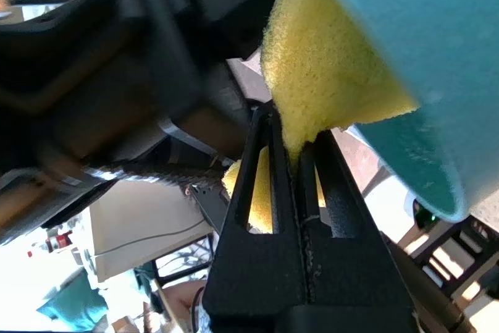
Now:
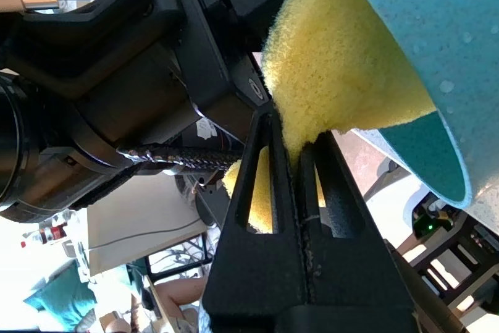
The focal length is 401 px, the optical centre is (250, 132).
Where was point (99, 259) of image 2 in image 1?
[106, 265]
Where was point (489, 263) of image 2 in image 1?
[491, 250]
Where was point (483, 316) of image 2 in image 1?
[489, 304]
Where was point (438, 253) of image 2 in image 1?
[440, 243]
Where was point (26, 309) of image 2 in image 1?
[40, 318]
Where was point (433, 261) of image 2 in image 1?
[436, 251]
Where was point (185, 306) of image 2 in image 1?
[194, 308]
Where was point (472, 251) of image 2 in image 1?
[475, 239]
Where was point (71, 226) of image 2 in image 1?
[76, 233]
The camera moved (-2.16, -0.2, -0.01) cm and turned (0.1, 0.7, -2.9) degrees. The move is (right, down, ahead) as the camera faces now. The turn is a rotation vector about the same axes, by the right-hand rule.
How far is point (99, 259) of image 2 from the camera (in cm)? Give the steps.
Match in image 1: (106, 265)
Lens distortion: small
Without the rotation = (106, 265) rotated by (-0.1, -0.7, 2.9) degrees = (94, 259)
Disparity in x = 94 − 99 = -5 px, too small to triangulate
Estimated depth ≈ 157.4 cm
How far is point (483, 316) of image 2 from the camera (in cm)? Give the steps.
Match in image 1: (489, 304)
Lens distortion: small
Without the rotation = (489, 304) rotated by (-0.1, -0.7, 2.9) degrees = (474, 315)
Disparity in x = 474 − 483 = -9 px, too small to triangulate
Estimated depth ≈ 97.1 cm
